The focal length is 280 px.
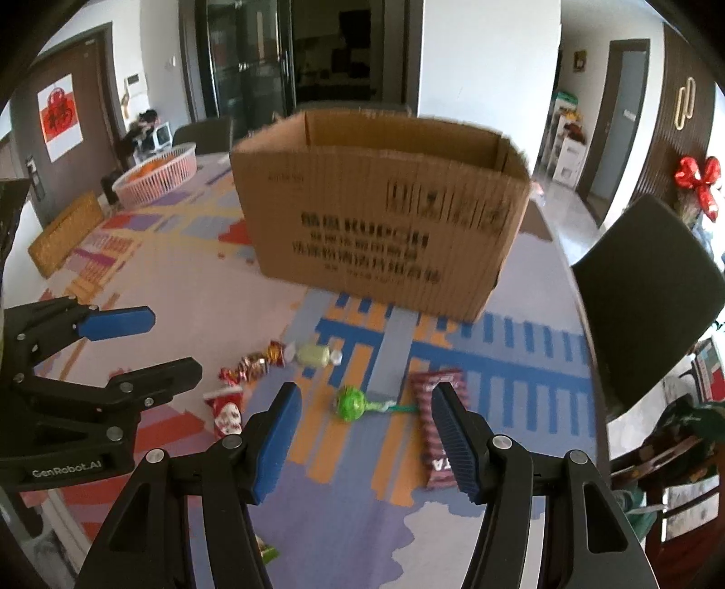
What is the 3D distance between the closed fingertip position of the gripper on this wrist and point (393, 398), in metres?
0.09

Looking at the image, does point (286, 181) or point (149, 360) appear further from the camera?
point (149, 360)

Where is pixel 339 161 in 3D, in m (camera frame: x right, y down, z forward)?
(-0.018, -0.099, 0.164)

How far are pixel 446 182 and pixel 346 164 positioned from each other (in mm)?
65

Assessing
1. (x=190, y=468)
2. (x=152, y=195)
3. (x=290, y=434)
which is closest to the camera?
(x=190, y=468)

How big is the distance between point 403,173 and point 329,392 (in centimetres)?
16.7

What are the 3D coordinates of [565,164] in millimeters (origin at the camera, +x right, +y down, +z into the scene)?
(2297, -1707, 2286)

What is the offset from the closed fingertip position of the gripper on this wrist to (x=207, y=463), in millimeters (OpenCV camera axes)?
(-46, 6, -68)

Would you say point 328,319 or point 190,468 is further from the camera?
point 328,319

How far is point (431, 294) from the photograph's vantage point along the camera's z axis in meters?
0.24

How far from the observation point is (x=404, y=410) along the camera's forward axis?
20.0cm

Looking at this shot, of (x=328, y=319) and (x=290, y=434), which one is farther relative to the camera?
(x=328, y=319)

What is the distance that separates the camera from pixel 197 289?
0.29 m

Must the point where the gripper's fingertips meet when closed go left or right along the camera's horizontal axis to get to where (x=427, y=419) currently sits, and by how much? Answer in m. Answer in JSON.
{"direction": "right", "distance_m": 0.043}

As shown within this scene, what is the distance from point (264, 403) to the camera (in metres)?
0.20

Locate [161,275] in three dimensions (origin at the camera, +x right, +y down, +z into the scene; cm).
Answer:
(-28.0, -5.0, 30.4)

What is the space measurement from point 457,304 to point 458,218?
88 mm

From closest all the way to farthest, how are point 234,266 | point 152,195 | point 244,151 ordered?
point 244,151, point 234,266, point 152,195

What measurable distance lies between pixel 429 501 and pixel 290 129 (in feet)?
1.20

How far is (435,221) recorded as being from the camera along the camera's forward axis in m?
0.18

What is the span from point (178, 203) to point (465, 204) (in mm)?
557

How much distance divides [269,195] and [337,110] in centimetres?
15.0

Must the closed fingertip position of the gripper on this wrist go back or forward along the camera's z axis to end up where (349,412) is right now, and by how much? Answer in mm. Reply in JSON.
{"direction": "forward", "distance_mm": 53}

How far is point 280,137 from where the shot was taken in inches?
9.40

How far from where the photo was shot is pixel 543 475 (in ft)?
0.20

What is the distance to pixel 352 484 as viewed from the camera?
166 millimetres

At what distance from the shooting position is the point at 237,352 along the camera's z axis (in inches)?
9.20
